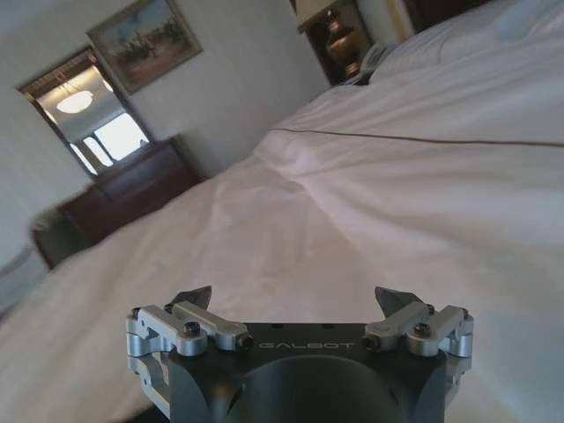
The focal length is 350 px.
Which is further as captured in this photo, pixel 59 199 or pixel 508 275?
pixel 59 199

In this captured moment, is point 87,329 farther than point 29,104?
No

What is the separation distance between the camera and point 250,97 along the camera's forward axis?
131.42 inches

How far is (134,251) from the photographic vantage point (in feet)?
3.48

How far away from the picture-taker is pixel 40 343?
755 mm

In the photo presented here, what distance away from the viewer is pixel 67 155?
124.77 inches

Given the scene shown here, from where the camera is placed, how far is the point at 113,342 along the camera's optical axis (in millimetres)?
573

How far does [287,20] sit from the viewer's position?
321.7 centimetres

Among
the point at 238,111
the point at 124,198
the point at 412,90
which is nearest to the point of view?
the point at 412,90

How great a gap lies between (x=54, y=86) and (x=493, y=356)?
144.60 inches

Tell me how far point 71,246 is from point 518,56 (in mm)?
3297

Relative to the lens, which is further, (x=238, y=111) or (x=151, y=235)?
(x=238, y=111)

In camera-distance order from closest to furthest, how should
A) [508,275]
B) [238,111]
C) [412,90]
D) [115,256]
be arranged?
[508,275] < [412,90] < [115,256] < [238,111]

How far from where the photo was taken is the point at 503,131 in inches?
12.88

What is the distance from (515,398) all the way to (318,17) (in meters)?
2.26

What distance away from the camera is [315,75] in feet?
11.12

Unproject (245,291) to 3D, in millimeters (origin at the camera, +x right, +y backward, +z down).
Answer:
(-48, -509, 114)

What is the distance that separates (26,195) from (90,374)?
11.141ft

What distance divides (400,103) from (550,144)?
1.137 feet

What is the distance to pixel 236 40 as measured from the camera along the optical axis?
3182 millimetres

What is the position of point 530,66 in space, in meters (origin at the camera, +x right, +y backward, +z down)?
(0.294, -0.398, -0.172)

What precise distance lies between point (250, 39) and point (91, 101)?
1.56 metres

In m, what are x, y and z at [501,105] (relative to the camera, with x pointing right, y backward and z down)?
(0.238, -0.365, -0.116)
